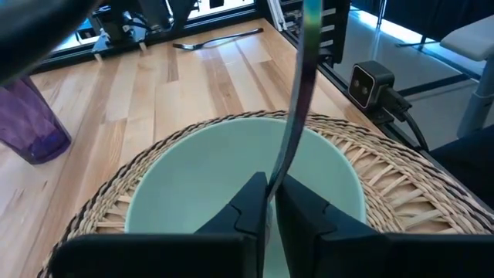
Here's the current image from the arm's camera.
Follow the gripper's pointing line: does it get within 40 mm of the bowl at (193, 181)? Write 1 for yes and 0 for no.

0

How far is the bowl in front of your fingers, counting only the gripper's forward direction in mm? Just the number.

106

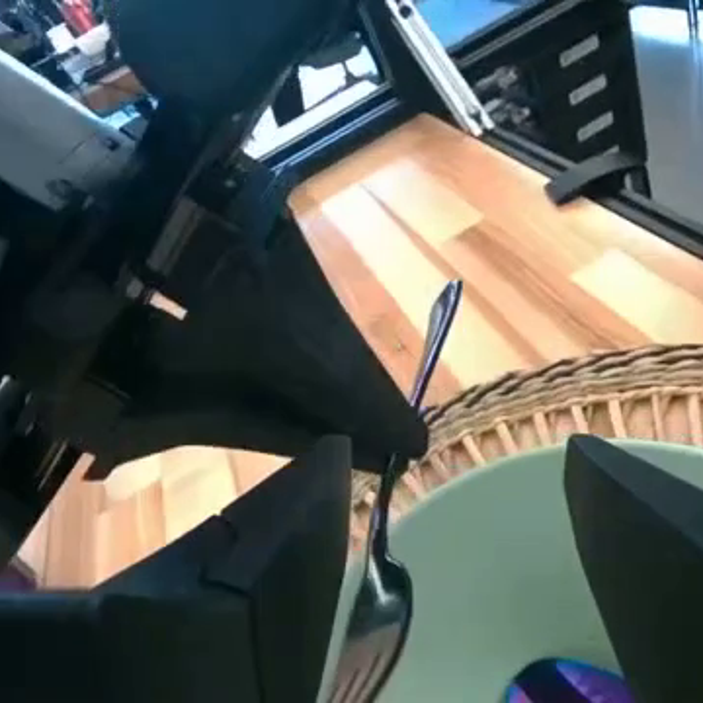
How far is the dark metal utensil in front of your fingers, counting only the gripper's forward direction in mm? Just the number.

18

